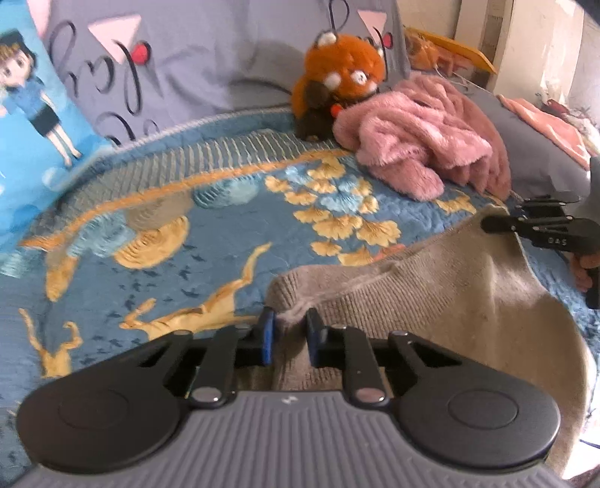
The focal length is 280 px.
Prompt: Of the surface at (281, 6) and the surface at (72, 252), which sits deeper in the scene?
[A] the surface at (72, 252)
[B] the surface at (281, 6)
Response: [B]

Prompt: Depth ordering question: the surface at (228, 389) in front of the surface at (59, 229) relative to the camera?
[A] Yes
[B] No
Response: [A]

Prompt: How far is the surface at (59, 168) from me, looking through this camera?
[A] 144 centimeters
[B] 30 centimeters
[C] 66 centimeters
Response: [B]

Prompt: For this image, determine the depth of the surface at (337, 122).
[A] 30 centimeters
[B] 45 centimeters
Response: [B]

Prompt: How far does the camera sit from the surface at (456, 241)?
[A] 15 centimeters
[B] 25 centimeters
Response: [B]

Prompt: What is the direct line distance between the surface at (228, 389) and the surface at (456, 241)?
[A] 63 centimeters
[B] 41 centimeters
[C] 27 centimeters
[D] 97 centimeters
Response: [C]

Prompt: How far does the surface at (72, 252) sit from the surface at (281, 6)?
[A] 156 centimeters
[B] 37 centimeters
[C] 96 centimeters
[D] 59 centimeters
Response: [D]

